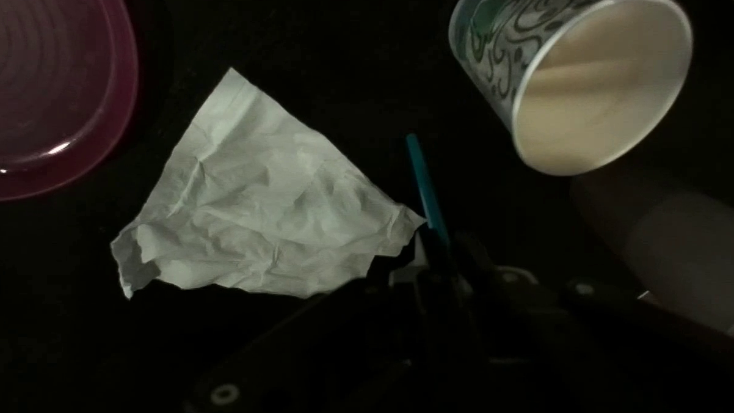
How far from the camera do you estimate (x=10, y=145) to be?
25.8cm

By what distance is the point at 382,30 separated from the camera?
0.278 metres

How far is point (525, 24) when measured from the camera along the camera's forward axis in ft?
0.672

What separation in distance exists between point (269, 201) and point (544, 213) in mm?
245

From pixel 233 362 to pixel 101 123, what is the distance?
0.224 meters

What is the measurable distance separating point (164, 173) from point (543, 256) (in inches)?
13.64

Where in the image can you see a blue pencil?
[422,175]

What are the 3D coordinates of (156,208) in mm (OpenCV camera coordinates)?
(-131, 1, 279)

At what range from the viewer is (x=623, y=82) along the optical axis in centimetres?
23.6

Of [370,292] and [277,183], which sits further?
[277,183]

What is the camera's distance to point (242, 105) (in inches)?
10.35

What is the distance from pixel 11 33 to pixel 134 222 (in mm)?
116

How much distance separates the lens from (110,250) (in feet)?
1.043

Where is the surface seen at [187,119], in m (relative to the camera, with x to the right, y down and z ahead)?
(-0.112, -0.054, 0.279)

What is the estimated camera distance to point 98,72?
249 millimetres

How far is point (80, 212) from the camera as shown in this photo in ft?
0.973

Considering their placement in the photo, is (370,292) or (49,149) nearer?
(370,292)

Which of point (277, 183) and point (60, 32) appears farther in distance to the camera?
point (277, 183)
